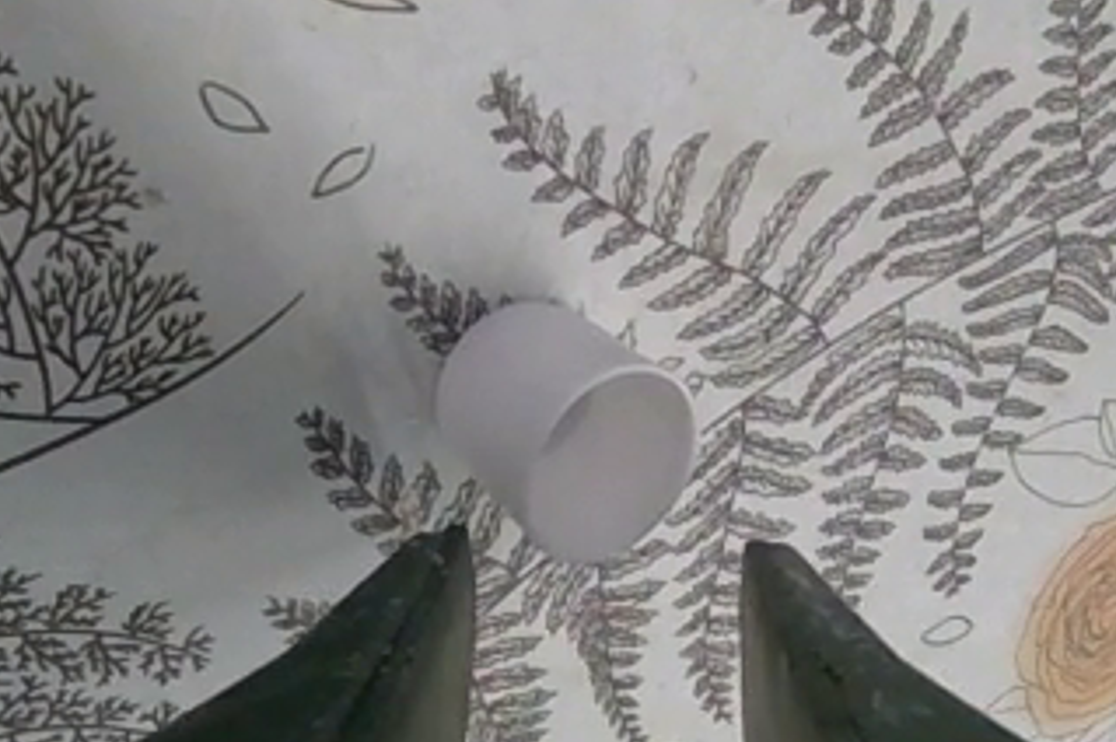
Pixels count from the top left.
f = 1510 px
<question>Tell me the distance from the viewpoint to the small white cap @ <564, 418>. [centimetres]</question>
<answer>It's 14 cm away.</answer>
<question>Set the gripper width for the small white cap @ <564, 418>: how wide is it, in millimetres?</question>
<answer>I'd put it at 27 mm.</answer>
